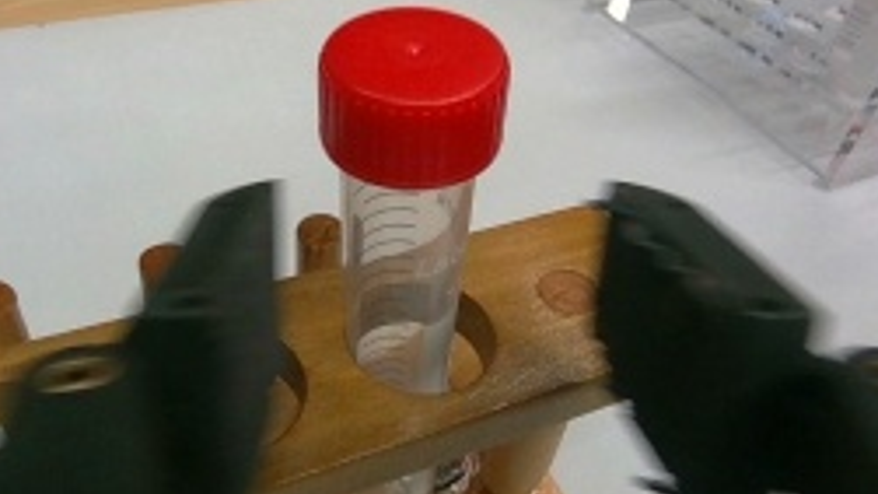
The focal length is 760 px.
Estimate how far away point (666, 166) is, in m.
0.294
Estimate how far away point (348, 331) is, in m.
0.107
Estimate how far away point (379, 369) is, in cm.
10.6
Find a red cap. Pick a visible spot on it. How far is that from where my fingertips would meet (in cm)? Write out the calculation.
Where the fingertips would meet: at (435, 269), depth: about 11.4 cm
Red cap: at (414, 64), depth: about 6.6 cm
Forward = object depth - fingertip depth = 6.6 - 11.4 = -4.8 cm
Right of the fingertips: about -0.6 cm
Down from the fingertips: about -2.1 cm
Straight-line distance = sqrt(forward^2 + right^2 + down^2) = sqrt((-4.8)^2 + (-0.6)^2 + (-2.1)^2) = 5.3 cm
